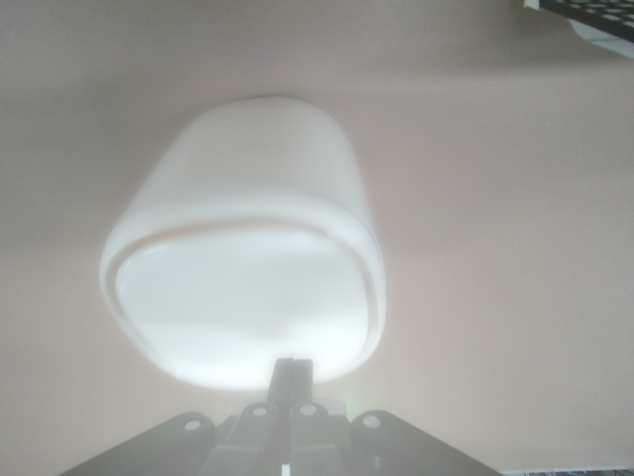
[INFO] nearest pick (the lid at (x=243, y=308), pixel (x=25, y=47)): The lid at (x=243, y=308).
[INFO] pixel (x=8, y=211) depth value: 12.0 inches.
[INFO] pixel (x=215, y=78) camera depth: 9.6 inches.
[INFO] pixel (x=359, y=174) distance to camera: 9.3 inches.
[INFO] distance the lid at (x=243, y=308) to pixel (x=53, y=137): 8.1 inches.
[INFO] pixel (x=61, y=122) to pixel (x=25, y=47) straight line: 1.8 inches.
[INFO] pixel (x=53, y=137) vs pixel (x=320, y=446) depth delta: 7.0 inches.
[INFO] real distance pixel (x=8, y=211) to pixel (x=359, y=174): 11.2 inches.
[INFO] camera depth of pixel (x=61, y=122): 10.2 inches.
